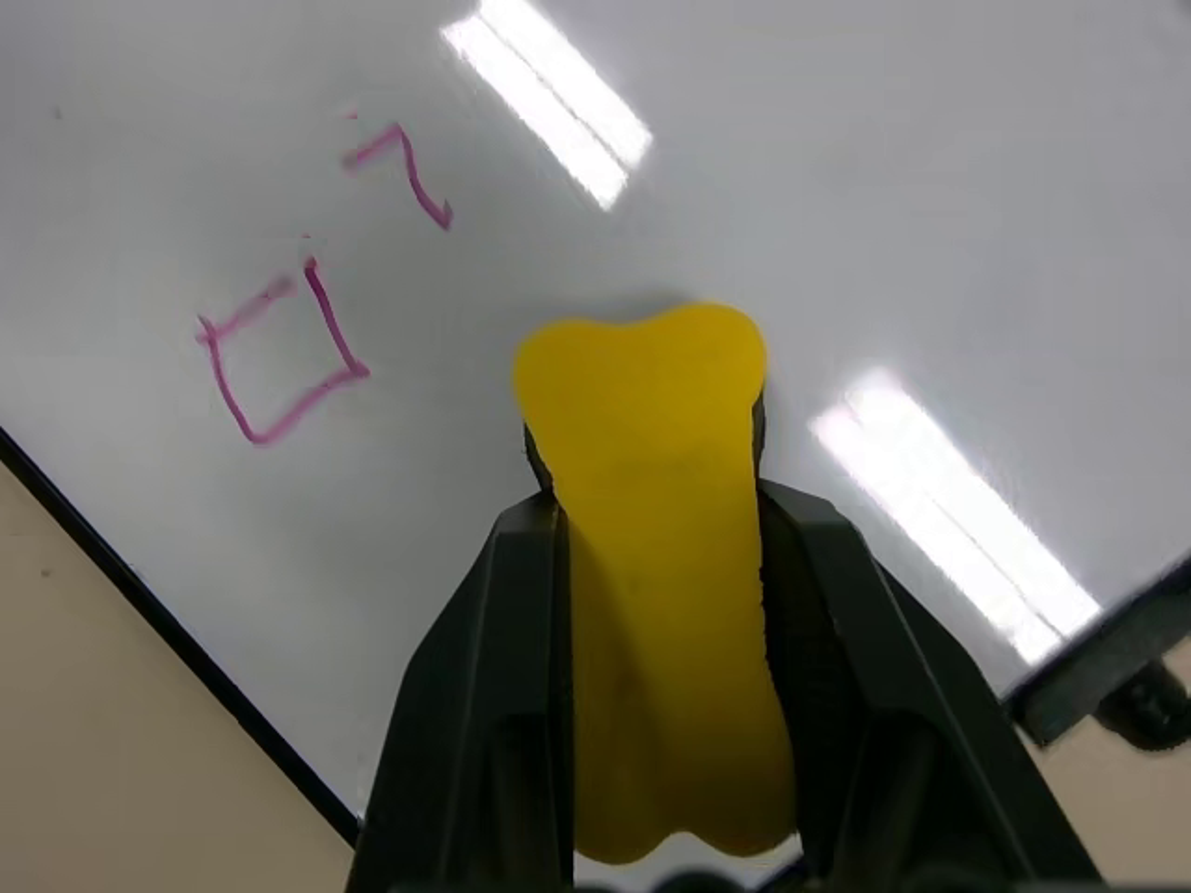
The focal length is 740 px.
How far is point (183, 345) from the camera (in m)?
0.127
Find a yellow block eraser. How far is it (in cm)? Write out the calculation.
Pixel: (655, 540)
Edges: (636, 322), (674, 832)
Apparent span = √((674 − 636)² + (832 − 322)²) = 511 px
Actual span ≈ 5.9 cm
Distance = focal length × actual span ÷ apparent span = 740 × 5.9 ÷ 511 = 8.5 cm
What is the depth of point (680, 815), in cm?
7.9
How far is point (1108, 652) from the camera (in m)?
0.111
